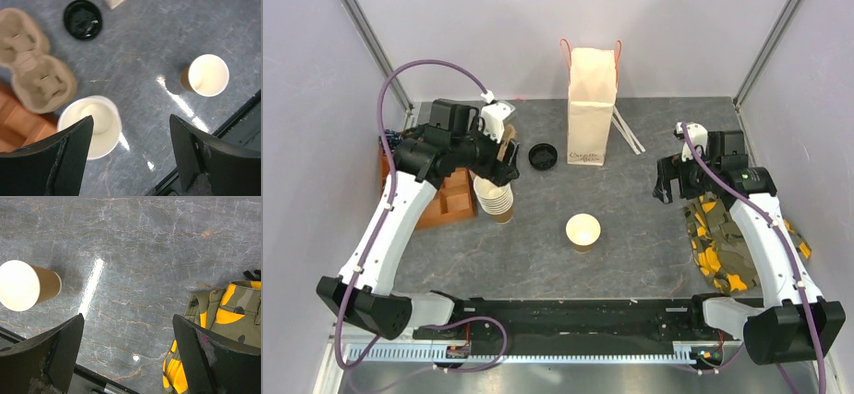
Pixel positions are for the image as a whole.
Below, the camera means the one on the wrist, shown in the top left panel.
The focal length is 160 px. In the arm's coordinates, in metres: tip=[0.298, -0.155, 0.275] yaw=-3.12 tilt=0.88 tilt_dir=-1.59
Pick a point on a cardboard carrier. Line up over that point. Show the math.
Cardboard carrier: pixel (34, 81)
Spot straight below the gripper: (127, 105)
Gap right in the image: about -0.208 m
Gap up in the image: about 0.056 m
Image right, in the arm's axes = (cos(yaw), sin(yaw)) = (cos(-3.12), sin(-3.12)) = (-1.000, -0.022)
Image up, in the arm's axes = (-sin(yaw), cos(yaw)) = (0.022, -1.000)
Move = gap right * image right + gap up * image up = -0.208 * (-1.000, -0.022) + 0.056 * (0.022, -1.000) = (0.209, -0.051) m
Goal = tip + move = (0.298, -0.155) + (0.209, -0.051) = (0.507, -0.206) m
Length of the move = sqrt(0.209^2 + (-0.051)^2) = 0.215 m
Lined up before the move (within 0.02 m)? 0.215 >= 0.02, so no
